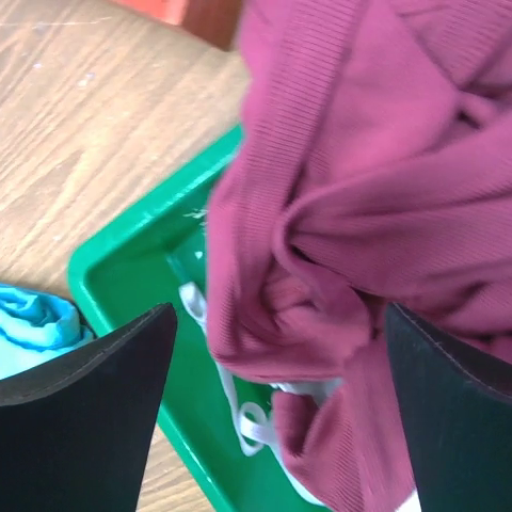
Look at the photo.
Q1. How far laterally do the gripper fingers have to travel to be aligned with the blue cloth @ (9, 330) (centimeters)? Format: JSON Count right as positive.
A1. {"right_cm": -16.7}

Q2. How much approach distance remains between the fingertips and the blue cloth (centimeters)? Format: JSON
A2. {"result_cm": 4.9}

